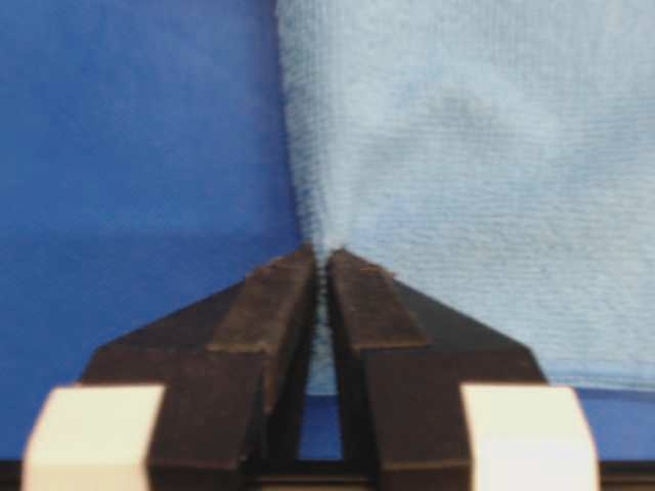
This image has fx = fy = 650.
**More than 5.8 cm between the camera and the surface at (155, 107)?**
Yep.

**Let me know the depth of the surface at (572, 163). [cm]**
Approximately 14.6 cm.

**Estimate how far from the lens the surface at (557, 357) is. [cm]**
14.6 cm from the camera.

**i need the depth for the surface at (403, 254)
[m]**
Somewhere near 0.144 m.

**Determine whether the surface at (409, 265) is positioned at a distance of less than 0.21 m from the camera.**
Yep.

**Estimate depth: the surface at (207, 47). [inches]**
About 5.6 in.

